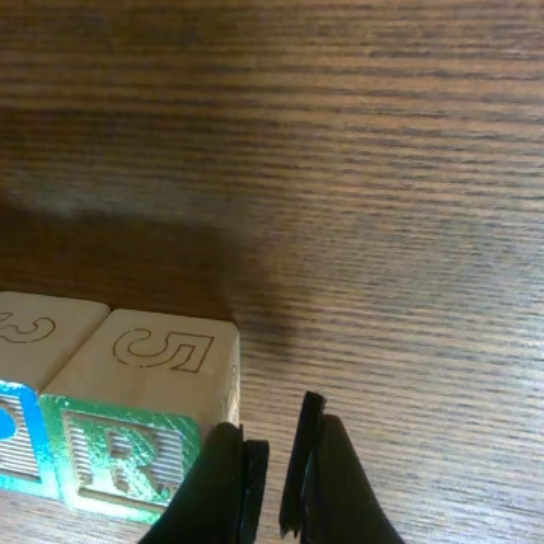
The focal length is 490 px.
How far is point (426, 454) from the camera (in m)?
0.112
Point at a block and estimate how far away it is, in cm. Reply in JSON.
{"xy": [138, 398], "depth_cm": 8.5}
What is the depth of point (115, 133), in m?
0.095
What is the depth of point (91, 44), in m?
0.089
